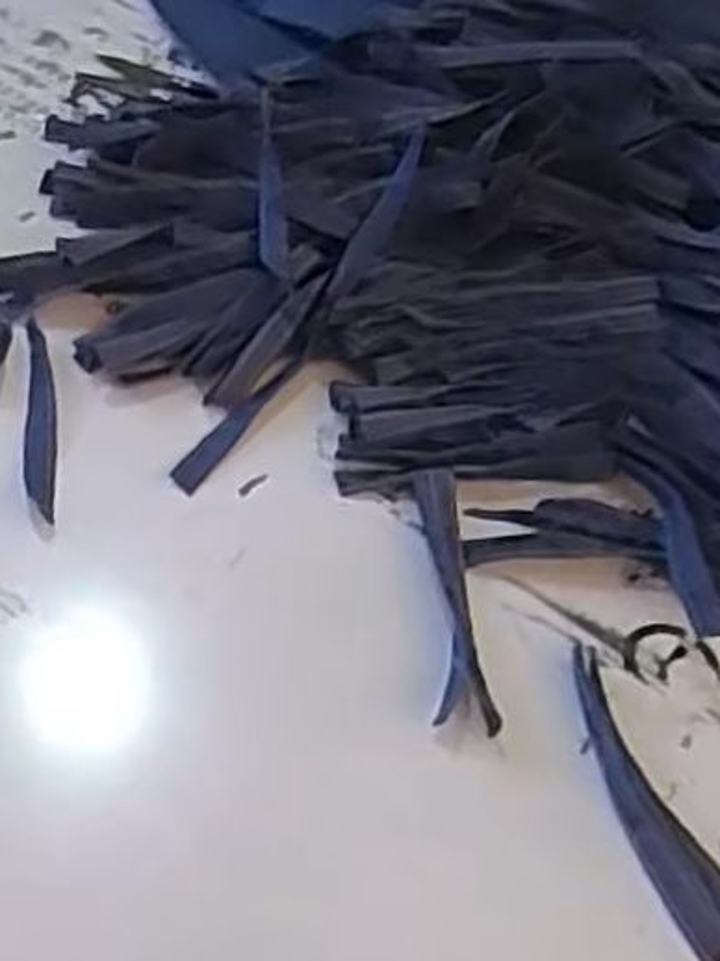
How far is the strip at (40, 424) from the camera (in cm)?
41.7
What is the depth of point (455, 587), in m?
0.371
